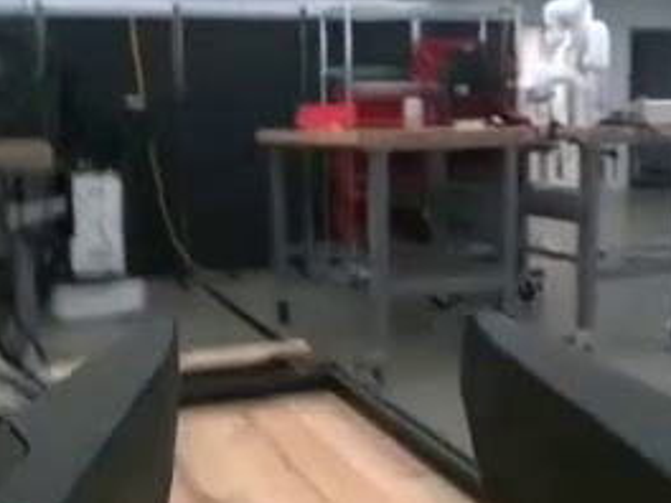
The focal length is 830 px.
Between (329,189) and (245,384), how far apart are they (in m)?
3.378

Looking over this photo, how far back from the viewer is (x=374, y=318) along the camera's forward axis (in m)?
3.433

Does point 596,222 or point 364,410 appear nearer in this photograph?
point 364,410

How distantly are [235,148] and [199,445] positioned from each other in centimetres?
393.2

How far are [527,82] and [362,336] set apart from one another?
4.209 feet

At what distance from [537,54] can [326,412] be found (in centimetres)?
294.0

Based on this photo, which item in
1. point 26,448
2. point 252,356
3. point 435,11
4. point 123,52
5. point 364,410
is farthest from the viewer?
point 435,11

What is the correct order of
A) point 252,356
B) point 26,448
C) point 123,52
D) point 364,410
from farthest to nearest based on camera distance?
1. point 123,52
2. point 252,356
3. point 364,410
4. point 26,448

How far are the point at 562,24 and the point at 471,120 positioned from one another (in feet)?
1.988

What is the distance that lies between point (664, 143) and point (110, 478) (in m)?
3.791

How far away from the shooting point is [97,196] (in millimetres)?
4237

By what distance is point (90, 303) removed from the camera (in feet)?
13.119

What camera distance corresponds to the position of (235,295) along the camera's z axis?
433.3 cm

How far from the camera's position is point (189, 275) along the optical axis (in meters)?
4.529

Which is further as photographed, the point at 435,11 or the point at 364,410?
the point at 435,11

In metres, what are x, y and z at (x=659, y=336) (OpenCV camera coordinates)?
(1.423, 0.372, 3.869)

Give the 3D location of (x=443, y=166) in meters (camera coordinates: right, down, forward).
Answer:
(0.480, -0.395, 3.843)

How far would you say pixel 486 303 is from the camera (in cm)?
406.4

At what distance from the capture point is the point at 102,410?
0.246ft

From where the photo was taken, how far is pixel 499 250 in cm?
364.4

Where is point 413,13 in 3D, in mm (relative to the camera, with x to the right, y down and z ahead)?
(450, -1429, 4954)

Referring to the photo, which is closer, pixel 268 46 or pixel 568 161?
pixel 568 161

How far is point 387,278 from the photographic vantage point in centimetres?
341.8
